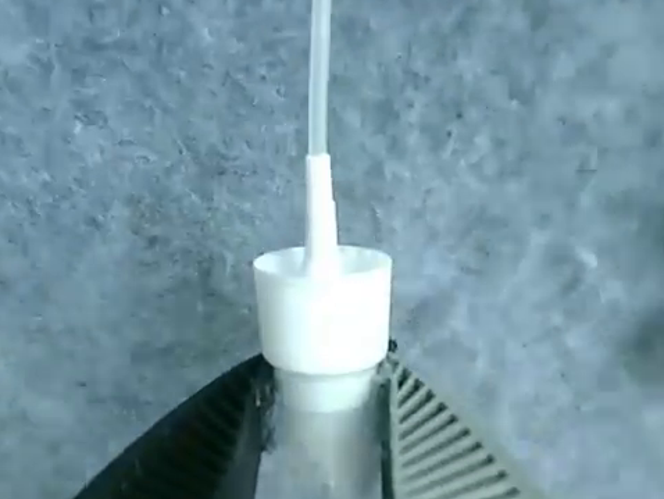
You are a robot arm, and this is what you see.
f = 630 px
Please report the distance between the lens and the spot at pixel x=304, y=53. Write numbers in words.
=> Thirteen centimetres
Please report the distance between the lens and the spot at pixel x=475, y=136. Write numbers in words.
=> Thirteen centimetres
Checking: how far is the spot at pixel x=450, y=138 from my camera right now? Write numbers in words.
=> Thirteen centimetres
